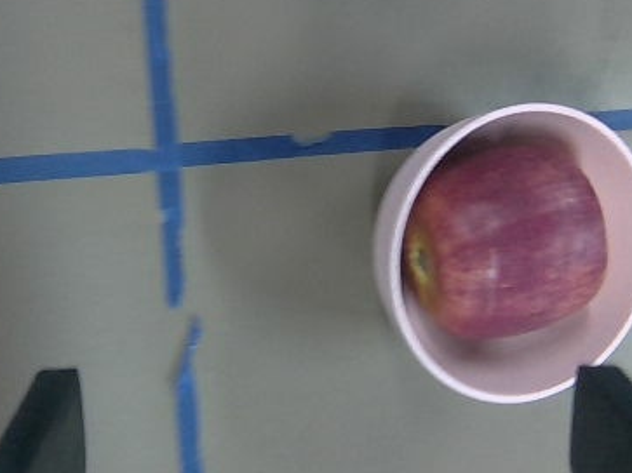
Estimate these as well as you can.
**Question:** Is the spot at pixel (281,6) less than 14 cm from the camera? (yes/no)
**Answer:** no

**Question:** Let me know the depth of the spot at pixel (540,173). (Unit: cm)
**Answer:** about 33 cm

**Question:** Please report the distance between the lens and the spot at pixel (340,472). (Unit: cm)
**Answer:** about 38 cm

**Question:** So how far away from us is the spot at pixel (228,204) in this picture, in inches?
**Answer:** about 13 in

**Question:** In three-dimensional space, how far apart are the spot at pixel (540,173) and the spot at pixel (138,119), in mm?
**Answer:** about 162 mm

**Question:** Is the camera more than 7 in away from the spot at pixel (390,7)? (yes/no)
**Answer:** yes

